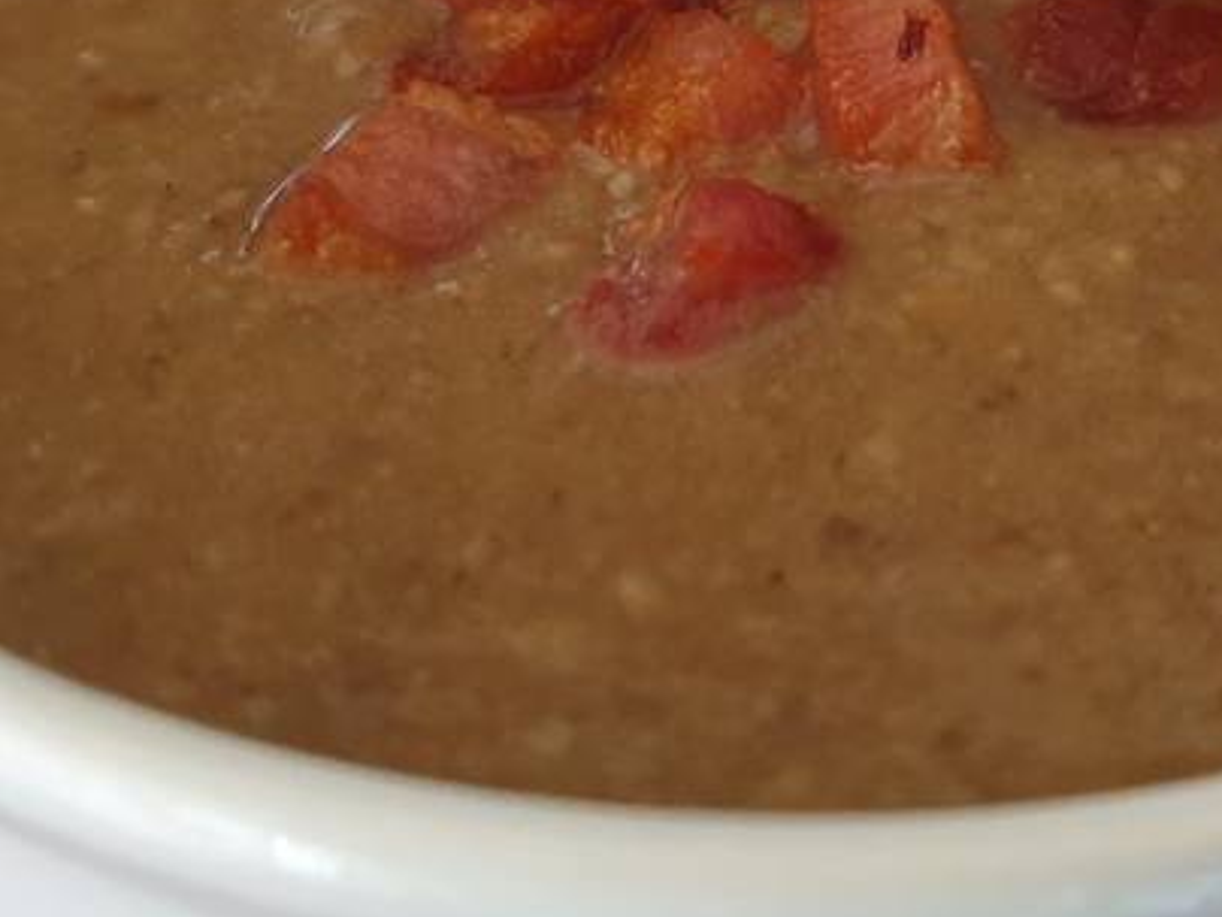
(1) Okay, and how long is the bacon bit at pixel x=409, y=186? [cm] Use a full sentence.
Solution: The longest side of the bacon bit at pixel x=409, y=186 is approximately 1.6 centimeters.
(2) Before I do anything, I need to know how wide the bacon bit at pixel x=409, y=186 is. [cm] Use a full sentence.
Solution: The true width of the bacon bit at pixel x=409, y=186 is 0.9 centimeters.
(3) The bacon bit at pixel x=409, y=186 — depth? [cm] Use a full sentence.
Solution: The bacon bit at pixel x=409, y=186 appears at a camera distance of 23.0 centimeters.
